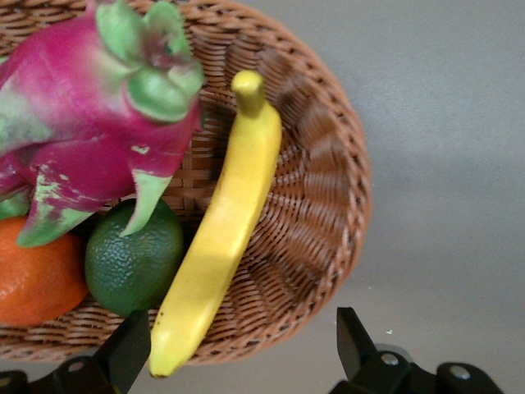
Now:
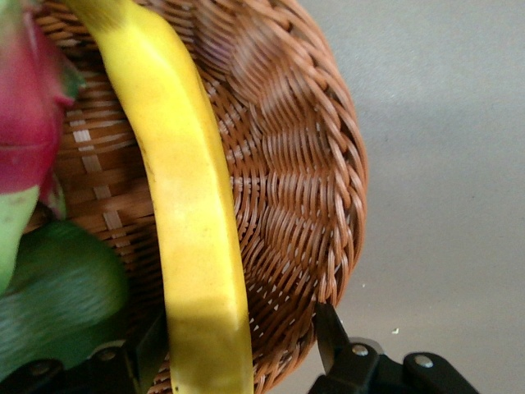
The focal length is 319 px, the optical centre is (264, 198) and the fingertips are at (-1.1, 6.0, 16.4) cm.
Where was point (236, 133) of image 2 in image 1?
[288, 165]
